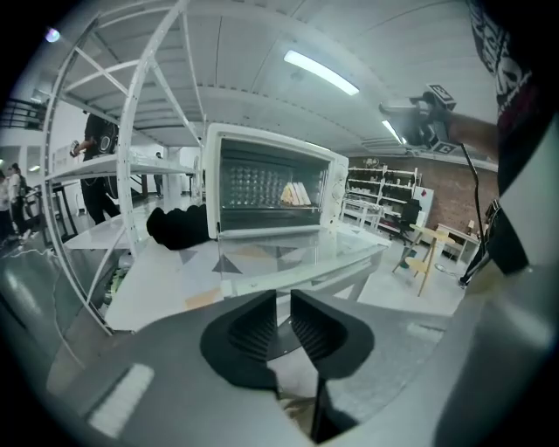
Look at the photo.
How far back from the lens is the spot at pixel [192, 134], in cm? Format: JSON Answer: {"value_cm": 111.3}
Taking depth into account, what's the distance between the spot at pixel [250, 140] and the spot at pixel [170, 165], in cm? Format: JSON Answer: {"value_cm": 81.0}
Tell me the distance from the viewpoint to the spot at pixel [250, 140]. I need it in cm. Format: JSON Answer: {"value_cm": 25.7}
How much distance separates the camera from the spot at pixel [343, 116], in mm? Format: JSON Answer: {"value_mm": 2614}
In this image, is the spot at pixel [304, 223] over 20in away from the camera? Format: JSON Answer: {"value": false}
